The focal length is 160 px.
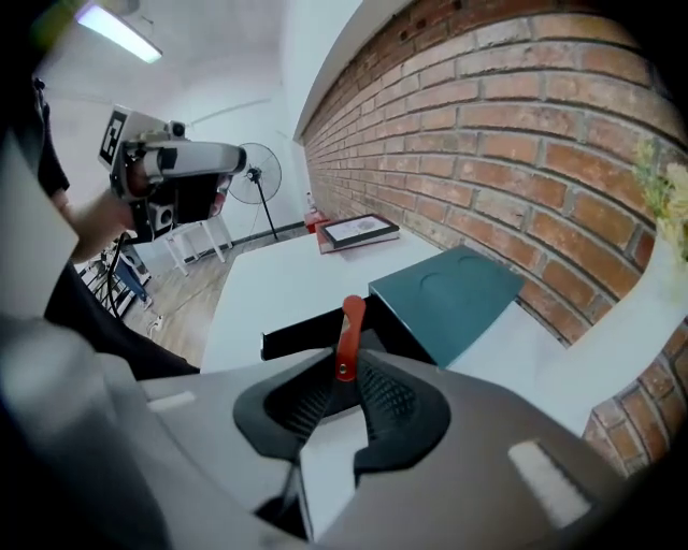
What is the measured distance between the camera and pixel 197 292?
1.53m

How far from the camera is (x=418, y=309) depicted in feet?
0.64

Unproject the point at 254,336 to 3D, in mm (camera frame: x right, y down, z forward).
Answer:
(-171, 120, 259)

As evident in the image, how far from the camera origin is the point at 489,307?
176 mm

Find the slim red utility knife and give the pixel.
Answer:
(346,327)

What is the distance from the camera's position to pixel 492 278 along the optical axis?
0.22 m

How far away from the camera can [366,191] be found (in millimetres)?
759

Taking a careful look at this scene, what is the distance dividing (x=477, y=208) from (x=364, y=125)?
0.60 metres

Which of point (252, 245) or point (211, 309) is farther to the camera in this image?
point (252, 245)

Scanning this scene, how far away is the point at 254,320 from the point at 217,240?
301.9cm

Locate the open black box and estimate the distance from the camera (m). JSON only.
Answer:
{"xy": [306, 334], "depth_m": 0.232}

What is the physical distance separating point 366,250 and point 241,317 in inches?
13.95

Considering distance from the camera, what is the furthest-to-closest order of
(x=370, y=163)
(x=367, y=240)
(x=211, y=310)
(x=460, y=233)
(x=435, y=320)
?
1. (x=211, y=310)
2. (x=370, y=163)
3. (x=367, y=240)
4. (x=460, y=233)
5. (x=435, y=320)

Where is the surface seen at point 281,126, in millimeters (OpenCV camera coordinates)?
(-995, -2163, 1827)

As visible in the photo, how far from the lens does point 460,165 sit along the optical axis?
11.16 inches

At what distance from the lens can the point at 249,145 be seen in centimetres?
159.6

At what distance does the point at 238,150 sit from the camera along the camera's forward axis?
0.349 feet

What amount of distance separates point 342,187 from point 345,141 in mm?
319
